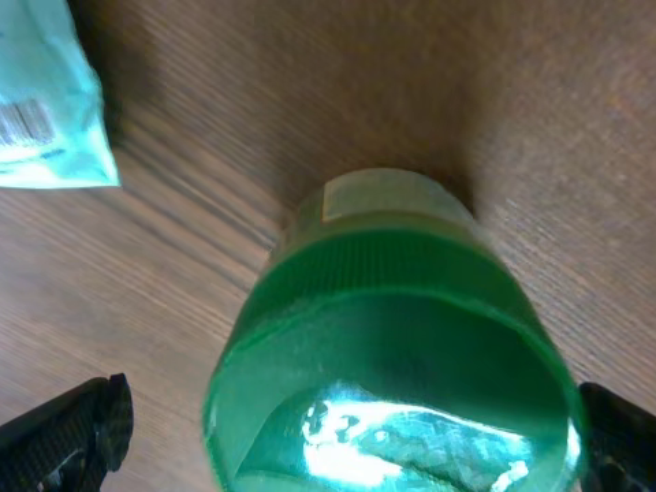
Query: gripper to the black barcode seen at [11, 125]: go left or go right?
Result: left
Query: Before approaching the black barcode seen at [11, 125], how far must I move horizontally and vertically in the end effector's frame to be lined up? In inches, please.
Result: left: 3.5 inches and up: 2.0 inches
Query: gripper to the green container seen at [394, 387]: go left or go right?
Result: right
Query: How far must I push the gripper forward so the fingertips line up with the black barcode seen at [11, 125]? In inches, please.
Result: 2.0 inches
